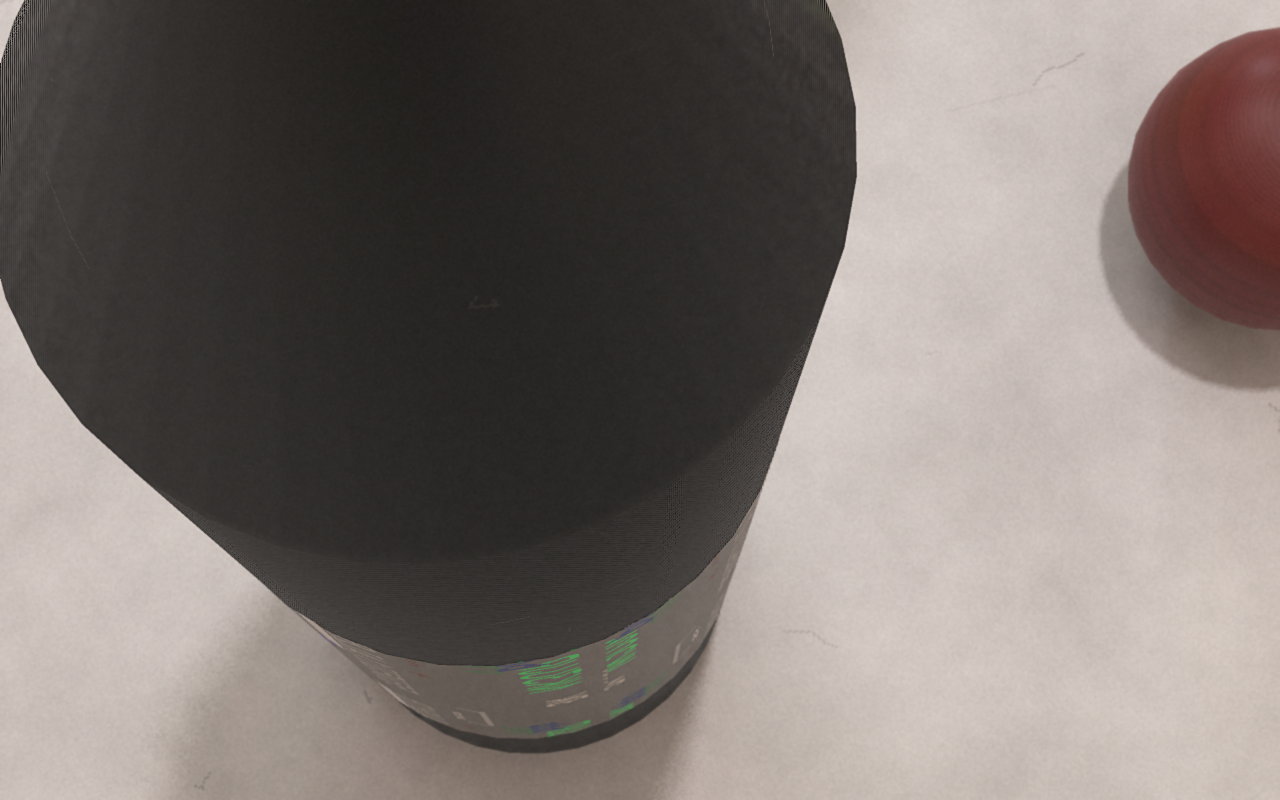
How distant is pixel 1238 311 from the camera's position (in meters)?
0.385

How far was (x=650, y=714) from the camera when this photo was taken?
1.291ft

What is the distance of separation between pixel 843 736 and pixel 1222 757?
0.084 m

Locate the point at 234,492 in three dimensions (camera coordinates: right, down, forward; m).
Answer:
(-0.037, 0.009, 0.164)

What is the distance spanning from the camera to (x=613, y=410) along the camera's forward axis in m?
0.159

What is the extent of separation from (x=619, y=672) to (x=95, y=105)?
0.543 ft

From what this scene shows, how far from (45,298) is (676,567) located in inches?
3.49

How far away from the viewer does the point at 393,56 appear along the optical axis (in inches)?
4.96

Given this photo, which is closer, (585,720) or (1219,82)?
(585,720)

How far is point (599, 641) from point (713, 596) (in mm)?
54

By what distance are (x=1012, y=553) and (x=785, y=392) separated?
229 millimetres

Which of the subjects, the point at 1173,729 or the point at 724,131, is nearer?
the point at 724,131

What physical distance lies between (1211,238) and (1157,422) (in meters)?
0.055

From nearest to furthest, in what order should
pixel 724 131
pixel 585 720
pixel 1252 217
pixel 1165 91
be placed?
pixel 724 131 → pixel 585 720 → pixel 1252 217 → pixel 1165 91

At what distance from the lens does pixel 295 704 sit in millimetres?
393

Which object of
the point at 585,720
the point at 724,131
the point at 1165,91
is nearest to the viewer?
the point at 724,131

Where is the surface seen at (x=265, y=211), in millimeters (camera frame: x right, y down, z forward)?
(-29, -15, 137)

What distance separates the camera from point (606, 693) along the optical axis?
30.6 centimetres

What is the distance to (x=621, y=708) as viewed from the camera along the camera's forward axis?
34.4 cm

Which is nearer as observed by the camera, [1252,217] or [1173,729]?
[1252,217]

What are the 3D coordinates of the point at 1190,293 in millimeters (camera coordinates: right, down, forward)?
(121, -23, 391)

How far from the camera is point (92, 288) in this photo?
15.6 cm

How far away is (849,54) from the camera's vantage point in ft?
1.435
